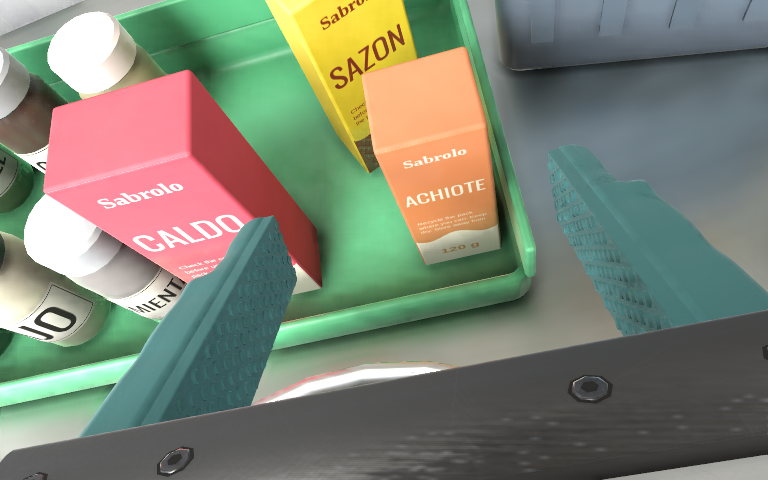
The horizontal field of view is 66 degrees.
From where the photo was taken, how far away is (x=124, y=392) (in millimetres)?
112

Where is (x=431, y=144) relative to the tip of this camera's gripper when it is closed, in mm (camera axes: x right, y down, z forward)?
(8, -29, 40)

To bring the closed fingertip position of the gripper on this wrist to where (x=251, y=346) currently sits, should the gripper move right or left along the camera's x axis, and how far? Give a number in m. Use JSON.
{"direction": "left", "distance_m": 0.043}

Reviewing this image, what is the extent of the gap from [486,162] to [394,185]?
39mm

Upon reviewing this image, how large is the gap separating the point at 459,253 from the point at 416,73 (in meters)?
0.12

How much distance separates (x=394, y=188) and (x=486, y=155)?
4.1cm

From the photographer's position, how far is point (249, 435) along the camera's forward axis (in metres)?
0.07

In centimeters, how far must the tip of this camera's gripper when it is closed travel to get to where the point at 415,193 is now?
7.3

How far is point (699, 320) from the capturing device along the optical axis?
8.8 centimetres

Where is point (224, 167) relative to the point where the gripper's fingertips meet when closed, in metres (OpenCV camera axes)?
(-0.073, -0.022, 0.051)

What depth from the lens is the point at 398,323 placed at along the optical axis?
32.2 centimetres

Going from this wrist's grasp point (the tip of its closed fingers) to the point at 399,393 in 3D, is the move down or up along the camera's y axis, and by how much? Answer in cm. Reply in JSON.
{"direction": "down", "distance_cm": 2.6}

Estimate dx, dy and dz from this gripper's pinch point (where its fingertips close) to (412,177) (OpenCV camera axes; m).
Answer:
(0.002, -0.019, 0.059)

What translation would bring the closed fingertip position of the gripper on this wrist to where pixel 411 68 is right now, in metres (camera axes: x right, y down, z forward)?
(0.001, -0.062, 0.052)

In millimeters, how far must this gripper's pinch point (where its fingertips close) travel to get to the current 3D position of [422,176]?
63

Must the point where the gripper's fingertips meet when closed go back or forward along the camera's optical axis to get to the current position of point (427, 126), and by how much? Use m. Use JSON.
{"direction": "forward", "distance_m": 0.039}

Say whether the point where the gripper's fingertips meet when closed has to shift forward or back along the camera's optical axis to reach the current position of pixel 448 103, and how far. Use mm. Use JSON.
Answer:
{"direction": "forward", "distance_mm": 41}

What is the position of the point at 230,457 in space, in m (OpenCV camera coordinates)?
(-0.018, 0.026, 0.071)

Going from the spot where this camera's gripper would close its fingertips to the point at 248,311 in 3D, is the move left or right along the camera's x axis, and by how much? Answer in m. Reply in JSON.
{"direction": "left", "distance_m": 0.044}

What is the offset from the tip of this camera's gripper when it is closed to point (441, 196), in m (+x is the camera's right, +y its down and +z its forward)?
(0.016, -0.013, 0.078)
